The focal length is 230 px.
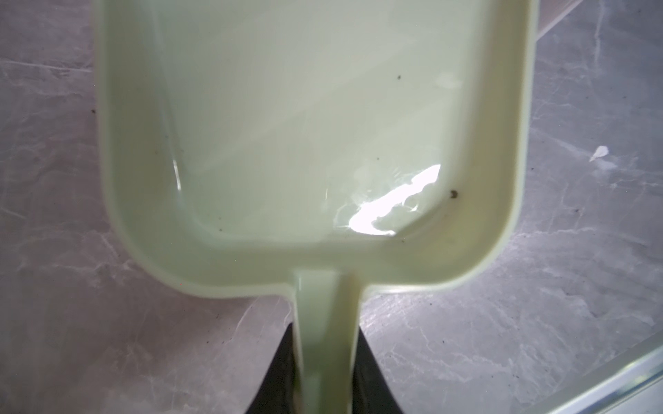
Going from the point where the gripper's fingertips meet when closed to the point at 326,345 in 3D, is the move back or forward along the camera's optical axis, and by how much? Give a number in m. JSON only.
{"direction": "back", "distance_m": 0.024}

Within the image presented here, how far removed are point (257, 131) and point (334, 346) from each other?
7.2 cm

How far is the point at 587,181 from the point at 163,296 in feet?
1.00

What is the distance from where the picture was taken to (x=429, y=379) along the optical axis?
16.5cm

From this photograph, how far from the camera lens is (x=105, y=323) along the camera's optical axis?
16.8 cm

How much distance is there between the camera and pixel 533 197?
0.16 meters

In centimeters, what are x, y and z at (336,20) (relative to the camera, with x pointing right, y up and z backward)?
(0.5, 6.0, -8.1)

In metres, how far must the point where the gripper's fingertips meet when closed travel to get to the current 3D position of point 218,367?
0.12

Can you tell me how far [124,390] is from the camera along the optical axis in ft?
0.56

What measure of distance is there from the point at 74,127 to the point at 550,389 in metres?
0.38

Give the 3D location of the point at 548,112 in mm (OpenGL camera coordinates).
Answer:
(150, 57, -155)

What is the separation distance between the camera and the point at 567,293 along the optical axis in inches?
6.31

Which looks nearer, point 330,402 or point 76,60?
point 330,402

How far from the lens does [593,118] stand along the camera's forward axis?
155 mm

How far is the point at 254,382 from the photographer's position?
0.17 metres

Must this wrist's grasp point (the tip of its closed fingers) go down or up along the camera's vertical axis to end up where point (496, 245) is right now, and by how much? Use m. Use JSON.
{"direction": "up", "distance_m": 0.039}

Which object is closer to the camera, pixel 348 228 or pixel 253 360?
pixel 348 228

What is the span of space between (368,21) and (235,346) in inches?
7.63

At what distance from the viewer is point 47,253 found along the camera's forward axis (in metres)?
0.17

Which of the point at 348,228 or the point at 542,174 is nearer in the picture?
the point at 348,228

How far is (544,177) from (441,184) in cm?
12.9

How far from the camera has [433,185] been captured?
0.09m

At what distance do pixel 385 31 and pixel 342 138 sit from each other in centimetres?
3.6

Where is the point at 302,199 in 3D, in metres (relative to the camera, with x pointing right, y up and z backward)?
(-0.008, 0.001, -0.085)

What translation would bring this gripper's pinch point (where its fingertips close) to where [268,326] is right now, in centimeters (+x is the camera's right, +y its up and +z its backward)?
(-3.9, -3.1, -7.1)
